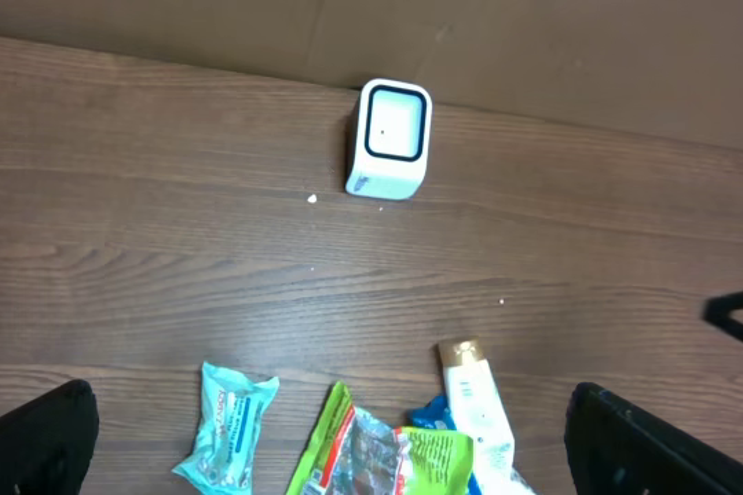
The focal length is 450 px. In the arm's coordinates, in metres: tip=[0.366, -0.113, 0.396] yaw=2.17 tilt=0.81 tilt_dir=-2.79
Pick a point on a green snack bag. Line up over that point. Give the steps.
Green snack bag: at (366, 458)
Spot straight below the gripper: (229, 398)
Offset right in the image ≈ 0.139 m
Offset up in the image ≈ -0.056 m
Image right, in the arm's axes = (cos(yaw), sin(yaw)) = (cos(2.17), sin(2.17)) = (-0.564, 0.826)
Image up, in the arm's axes = (-sin(yaw), cos(yaw)) = (-0.826, -0.564)
Move = offset right * image right + offset up * image up = 0.139 * (-0.564, 0.826) + (-0.056) * (-0.826, -0.564) = (-0.032, 0.146) m
Goal = tip + move = (0.366, -0.113) + (-0.032, 0.146) = (0.334, 0.033) m
Distance to move = sqrt((-0.032)^2 + 0.146^2) = 0.149 m
Lined up already (within 0.02 m)? 0.149 >= 0.02, so no
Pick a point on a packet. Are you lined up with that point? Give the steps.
Packet: at (216, 468)
Spot straight below the gripper: (229, 398)
Offset right in the image ≈ -0.007 m
Offset up in the image ≈ -0.063 m
Image right, in the arm's axes = (cos(yaw), sin(yaw)) = (cos(2.17), sin(2.17)) = (-0.564, 0.826)
Image up, in the arm's axes = (-sin(yaw), cos(yaw)) = (-0.826, -0.564)
Move = offset right * image right + offset up * image up = -0.007 * (-0.564, 0.826) + (-0.063) * (-0.826, -0.564) = (0.056, 0.030) m
Goal = tip + move = (0.366, -0.113) + (0.056, 0.030) = (0.422, -0.083) m
Distance to move = sqrt(0.056^2 + 0.030^2) = 0.064 m
Lined up (within 0.02 m)? 0.064 >= 0.02, so no
